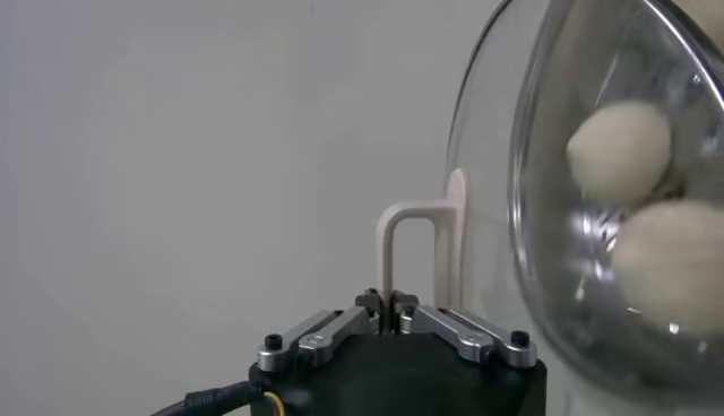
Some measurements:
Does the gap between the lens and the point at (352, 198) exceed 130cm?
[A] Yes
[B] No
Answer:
[B] No
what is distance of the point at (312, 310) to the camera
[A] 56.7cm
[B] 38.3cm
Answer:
[A] 56.7cm
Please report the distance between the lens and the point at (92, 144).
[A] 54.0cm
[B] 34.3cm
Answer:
[A] 54.0cm
